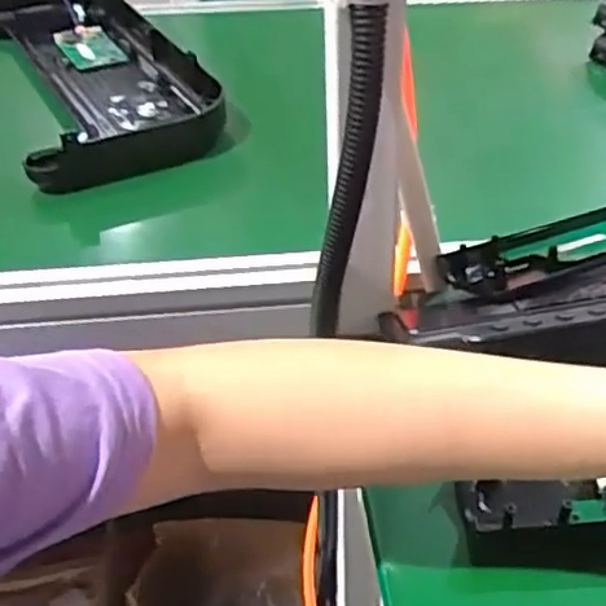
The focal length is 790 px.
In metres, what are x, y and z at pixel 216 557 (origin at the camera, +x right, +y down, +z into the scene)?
(-0.122, 0.360, 1.096)

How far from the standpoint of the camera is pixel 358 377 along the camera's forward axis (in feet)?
1.099

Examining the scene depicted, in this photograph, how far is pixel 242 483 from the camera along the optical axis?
0.365 m

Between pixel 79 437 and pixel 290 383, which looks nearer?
pixel 79 437

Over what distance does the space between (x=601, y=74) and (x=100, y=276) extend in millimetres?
675

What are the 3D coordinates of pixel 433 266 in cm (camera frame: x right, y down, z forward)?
(9.7, -2.7, 58.3)

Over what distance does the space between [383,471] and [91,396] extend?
12.9 cm

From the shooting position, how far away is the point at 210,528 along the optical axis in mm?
1080

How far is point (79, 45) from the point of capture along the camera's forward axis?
0.995 meters

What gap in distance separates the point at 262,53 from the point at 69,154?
1.722ft

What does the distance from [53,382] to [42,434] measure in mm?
22

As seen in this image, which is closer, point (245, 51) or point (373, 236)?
point (373, 236)

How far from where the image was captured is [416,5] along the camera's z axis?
1.160 m

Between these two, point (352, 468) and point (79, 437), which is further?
point (352, 468)

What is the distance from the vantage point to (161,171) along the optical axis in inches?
29.88

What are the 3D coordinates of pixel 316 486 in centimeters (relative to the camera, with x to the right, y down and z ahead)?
(0.6, 8.5, 36.0)

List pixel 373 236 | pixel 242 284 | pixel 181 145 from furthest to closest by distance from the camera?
pixel 181 145 → pixel 242 284 → pixel 373 236

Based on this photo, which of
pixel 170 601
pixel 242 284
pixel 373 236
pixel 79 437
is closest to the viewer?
pixel 79 437

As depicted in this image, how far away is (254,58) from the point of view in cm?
117.4

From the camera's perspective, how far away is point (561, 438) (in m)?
0.312

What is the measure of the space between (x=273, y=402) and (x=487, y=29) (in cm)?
97.6

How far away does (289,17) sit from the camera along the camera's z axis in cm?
114.9

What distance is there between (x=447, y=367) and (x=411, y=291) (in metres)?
0.282
